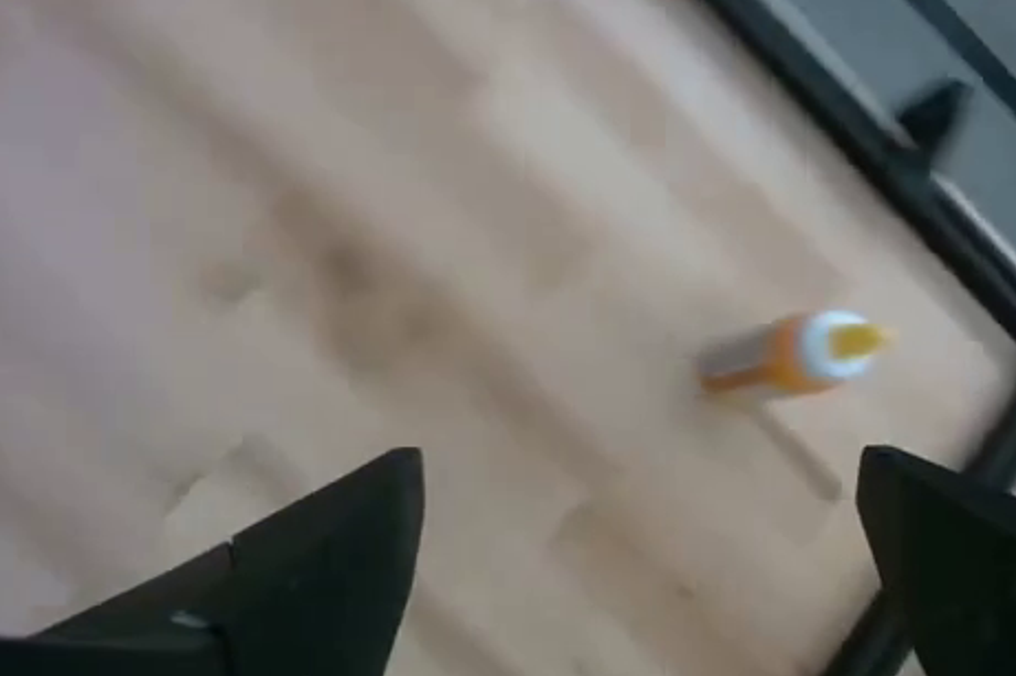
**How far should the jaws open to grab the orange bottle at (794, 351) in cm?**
3.3 centimeters

